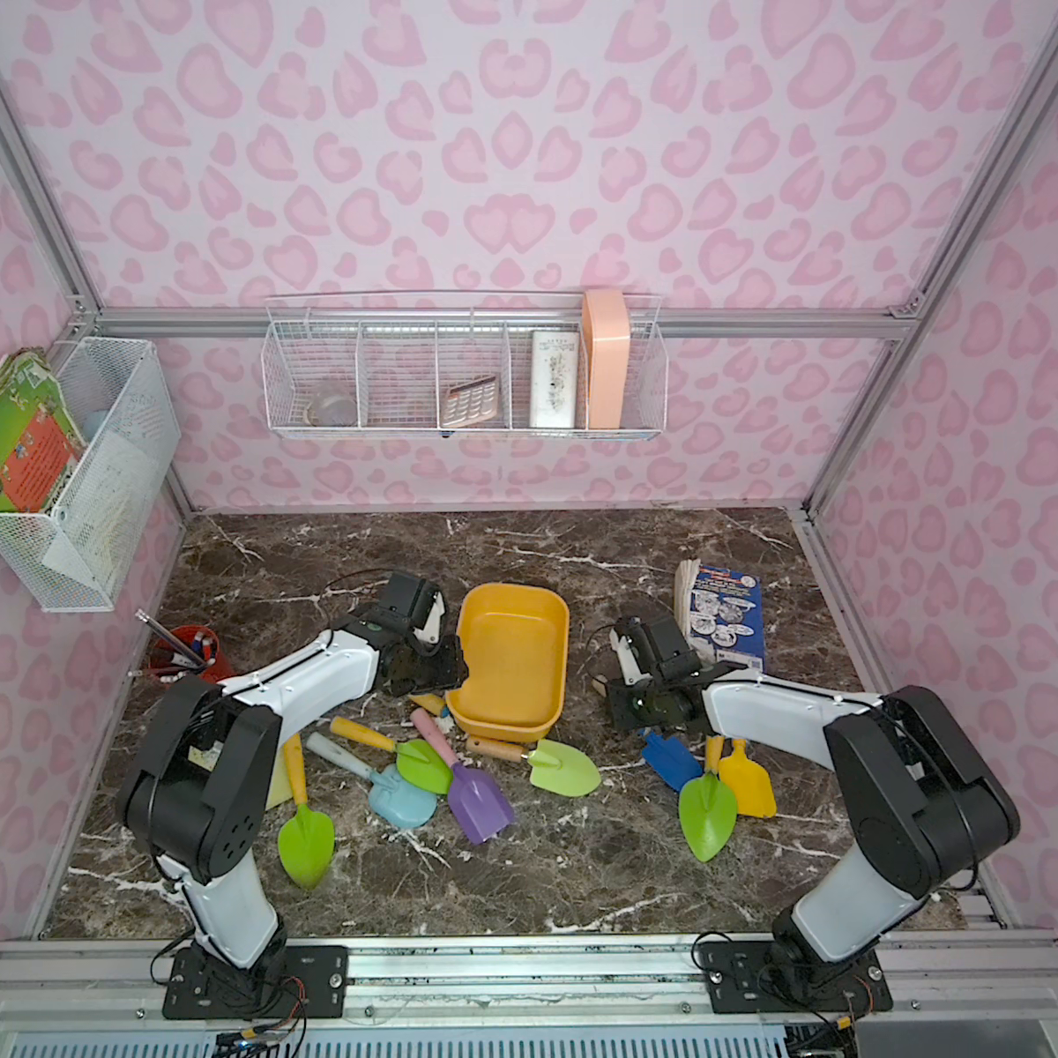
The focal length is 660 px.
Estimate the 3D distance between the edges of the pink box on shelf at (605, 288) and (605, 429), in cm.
18.4
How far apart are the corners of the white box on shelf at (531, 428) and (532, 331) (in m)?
0.137
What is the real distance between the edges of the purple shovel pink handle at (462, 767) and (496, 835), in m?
0.095
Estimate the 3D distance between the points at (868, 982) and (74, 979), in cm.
90.9
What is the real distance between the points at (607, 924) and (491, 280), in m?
0.865
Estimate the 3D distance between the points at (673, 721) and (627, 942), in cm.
28.0
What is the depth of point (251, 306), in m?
0.963
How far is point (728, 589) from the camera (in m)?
1.084
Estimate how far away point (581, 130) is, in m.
0.811
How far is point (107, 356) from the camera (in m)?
1.004
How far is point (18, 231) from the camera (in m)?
0.832
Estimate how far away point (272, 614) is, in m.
1.094
